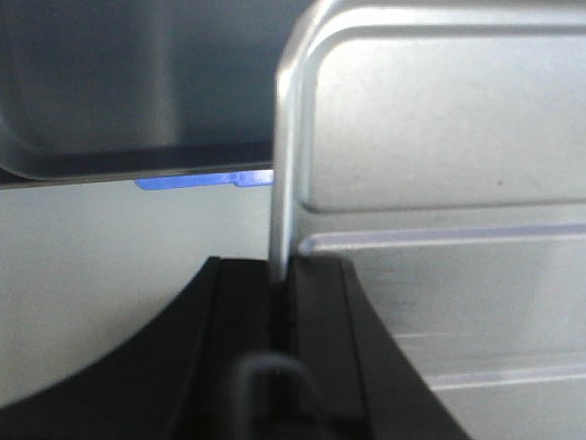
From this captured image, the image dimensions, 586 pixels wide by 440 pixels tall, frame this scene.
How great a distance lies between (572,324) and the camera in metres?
0.180

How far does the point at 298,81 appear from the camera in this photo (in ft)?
0.359

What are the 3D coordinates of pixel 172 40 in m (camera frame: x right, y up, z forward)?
(-0.053, 0.080, 0.244)

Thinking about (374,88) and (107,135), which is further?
(107,135)

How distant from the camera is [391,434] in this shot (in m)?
0.068

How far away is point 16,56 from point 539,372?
0.228 metres

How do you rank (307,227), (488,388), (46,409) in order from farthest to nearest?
(488,388)
(307,227)
(46,409)

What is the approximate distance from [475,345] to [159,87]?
0.165 metres

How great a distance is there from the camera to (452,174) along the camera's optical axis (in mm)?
153

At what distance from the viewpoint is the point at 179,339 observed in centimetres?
8.3

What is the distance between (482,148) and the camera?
0.150 metres

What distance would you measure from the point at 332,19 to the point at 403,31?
1.8cm

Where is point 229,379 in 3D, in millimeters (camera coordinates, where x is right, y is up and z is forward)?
(-9, -23, 82)

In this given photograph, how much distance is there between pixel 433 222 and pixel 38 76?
0.176 metres

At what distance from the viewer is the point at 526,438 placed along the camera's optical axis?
7.33 inches

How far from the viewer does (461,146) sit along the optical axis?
14.9 cm

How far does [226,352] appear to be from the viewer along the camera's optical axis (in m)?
0.087

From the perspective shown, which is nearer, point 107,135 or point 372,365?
point 372,365

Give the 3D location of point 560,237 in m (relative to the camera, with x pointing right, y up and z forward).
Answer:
(0.075, -0.005, 0.165)

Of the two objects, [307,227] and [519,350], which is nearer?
[307,227]

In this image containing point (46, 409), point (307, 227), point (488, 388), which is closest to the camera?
point (46, 409)

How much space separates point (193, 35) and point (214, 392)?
200 millimetres

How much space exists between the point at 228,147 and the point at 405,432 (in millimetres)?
195
